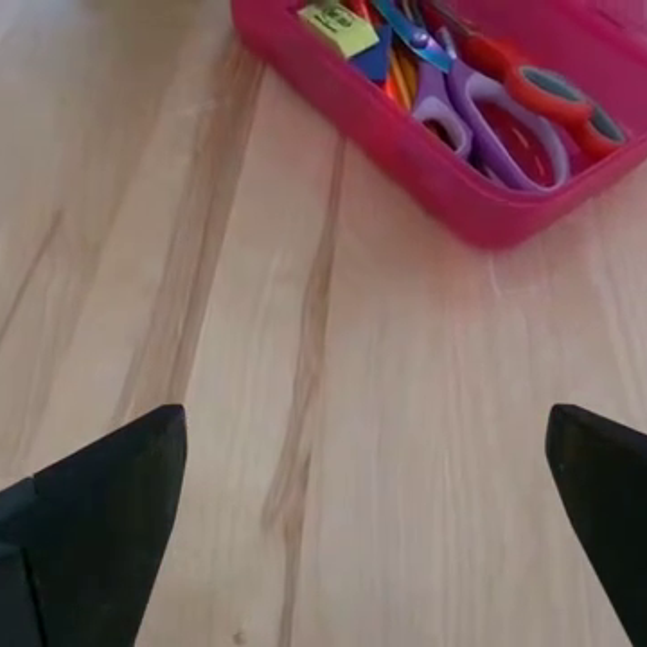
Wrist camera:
To slide the pink case @ (644, 51) to the nearest side edge of the photo, which way should it move, left or right? right
If you stood opposite the camera facing the lens, which side is the pink case @ (644, 51) on, right or left? left
